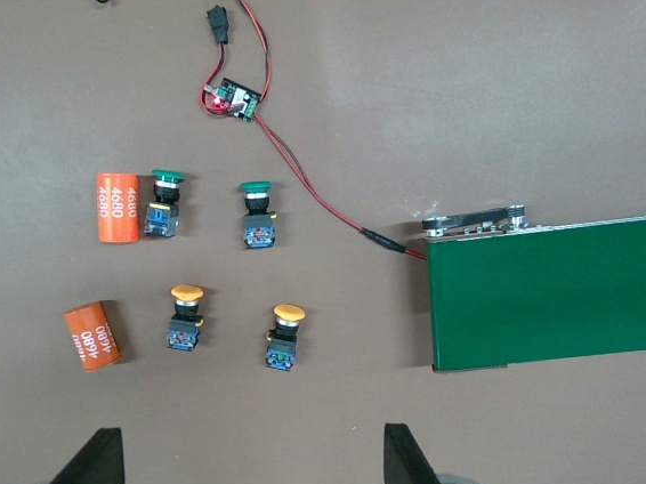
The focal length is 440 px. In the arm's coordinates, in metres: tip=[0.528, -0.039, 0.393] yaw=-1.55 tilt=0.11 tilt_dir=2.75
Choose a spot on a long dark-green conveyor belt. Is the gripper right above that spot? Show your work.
Long dark-green conveyor belt: pixel (539, 292)
Going straight down, the gripper lands at: (290, 256)
Offset right in the image: about 0.276 m
Offset up in the image: about -0.032 m
Image right, in the arm's axes = (cos(yaw), sin(yaw)) = (cos(-1.55), sin(-1.55)) = (0.021, -1.000)
Image up, in the arm's axes = (-sin(yaw), cos(yaw)) = (1.000, 0.021)
Move = offset right * image right + offset up * image up = 0.276 * (0.021, -1.000) + (-0.032) * (1.000, 0.021) = (-0.026, -0.277) m
Target = tip + move = (0.528, -0.039) + (-0.026, -0.277) = (0.502, -0.316) m
Length of the move = sqrt((-0.026)^2 + (-0.277)^2) = 0.278 m
Lined up (within 0.02 m)? 0.278 >= 0.02, so no
